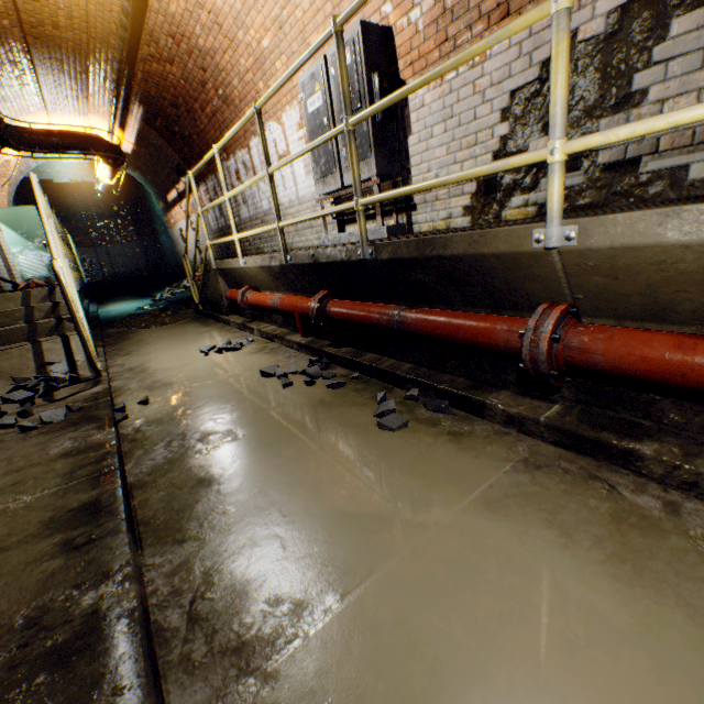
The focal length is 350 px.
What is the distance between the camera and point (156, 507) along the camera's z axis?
1.62 meters

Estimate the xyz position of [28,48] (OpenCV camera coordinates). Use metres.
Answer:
(-5.54, -5.18, 6.02)

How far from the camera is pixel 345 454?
180cm

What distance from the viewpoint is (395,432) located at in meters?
1.93

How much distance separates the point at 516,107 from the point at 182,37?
5624mm

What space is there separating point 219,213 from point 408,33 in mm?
6704

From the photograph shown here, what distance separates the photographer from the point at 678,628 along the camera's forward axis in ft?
2.92

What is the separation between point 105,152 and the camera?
8031mm

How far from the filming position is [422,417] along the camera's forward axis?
205cm

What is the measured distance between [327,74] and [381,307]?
2.99 m

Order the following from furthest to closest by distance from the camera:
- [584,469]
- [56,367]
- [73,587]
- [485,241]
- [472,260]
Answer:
[56,367]
[472,260]
[485,241]
[584,469]
[73,587]

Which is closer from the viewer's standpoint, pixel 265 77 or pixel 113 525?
pixel 113 525

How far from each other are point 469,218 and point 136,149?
11256mm

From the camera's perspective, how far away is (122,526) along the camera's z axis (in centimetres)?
135

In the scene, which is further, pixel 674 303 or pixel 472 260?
pixel 472 260

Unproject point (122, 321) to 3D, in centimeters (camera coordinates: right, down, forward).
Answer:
(-466, -61, 715)

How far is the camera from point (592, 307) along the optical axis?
5.17ft

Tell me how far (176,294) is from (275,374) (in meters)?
8.80

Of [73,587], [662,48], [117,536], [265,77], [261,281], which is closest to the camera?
[73,587]

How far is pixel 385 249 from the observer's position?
89.4 inches

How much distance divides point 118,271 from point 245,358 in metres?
17.0

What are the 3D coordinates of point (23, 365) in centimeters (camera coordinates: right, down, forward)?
(-315, 13, 338)

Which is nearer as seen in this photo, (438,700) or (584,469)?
(438,700)
